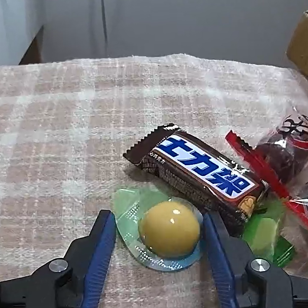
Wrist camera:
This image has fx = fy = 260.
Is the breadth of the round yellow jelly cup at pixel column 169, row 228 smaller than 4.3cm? Yep
